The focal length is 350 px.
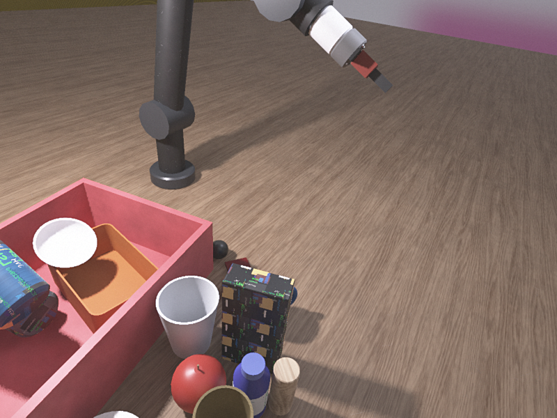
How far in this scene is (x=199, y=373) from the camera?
18.13 inches

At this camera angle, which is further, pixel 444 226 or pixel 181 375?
pixel 444 226

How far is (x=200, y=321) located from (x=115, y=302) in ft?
0.720

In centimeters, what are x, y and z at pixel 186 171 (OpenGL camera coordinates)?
(-24.5, 10.2, -93.8)

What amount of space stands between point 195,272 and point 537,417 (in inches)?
22.97

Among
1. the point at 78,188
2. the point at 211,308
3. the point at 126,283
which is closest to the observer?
the point at 211,308

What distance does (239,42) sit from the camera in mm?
2511

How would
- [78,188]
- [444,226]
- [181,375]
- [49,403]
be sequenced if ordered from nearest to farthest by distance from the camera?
[49,403], [181,375], [78,188], [444,226]

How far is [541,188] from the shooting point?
44.67 inches

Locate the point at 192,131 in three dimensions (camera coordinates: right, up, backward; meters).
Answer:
(-0.301, 0.272, -1.226)

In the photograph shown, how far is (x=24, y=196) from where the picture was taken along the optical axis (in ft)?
2.743

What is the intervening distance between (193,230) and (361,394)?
39.1cm

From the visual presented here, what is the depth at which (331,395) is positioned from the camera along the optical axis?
52.3 centimetres

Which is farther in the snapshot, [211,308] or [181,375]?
[211,308]

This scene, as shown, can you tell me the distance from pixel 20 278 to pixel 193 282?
22.5cm

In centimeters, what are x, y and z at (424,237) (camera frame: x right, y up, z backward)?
(35.9, -6.9, -86.2)

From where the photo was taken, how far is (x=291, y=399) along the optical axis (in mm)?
475

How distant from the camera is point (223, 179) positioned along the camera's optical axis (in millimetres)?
988

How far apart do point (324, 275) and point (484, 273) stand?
0.364 m

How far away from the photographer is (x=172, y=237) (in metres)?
0.682

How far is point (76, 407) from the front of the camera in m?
0.427

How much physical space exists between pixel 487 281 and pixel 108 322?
736mm
